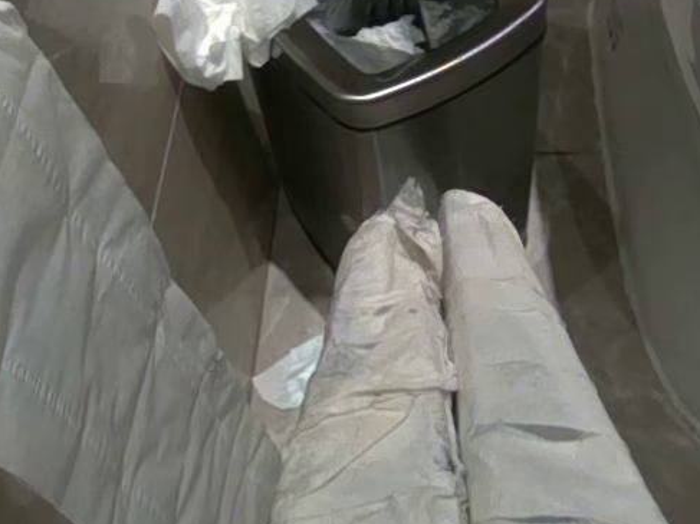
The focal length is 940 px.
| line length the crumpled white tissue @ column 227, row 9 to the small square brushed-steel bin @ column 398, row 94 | 13.8 cm |
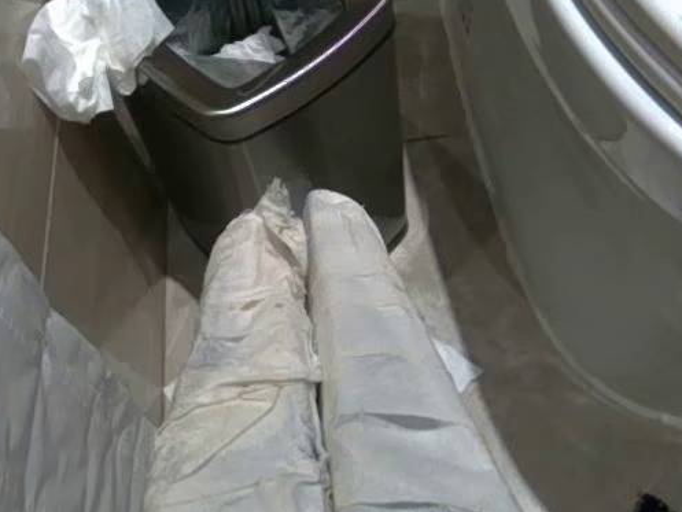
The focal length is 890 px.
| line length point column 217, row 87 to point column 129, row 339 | 25.1 cm |
